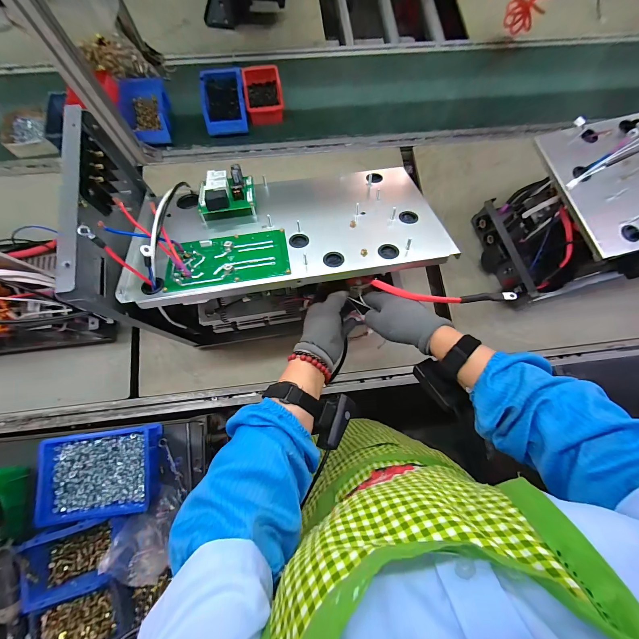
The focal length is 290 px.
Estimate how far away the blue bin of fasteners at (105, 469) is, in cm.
56.1
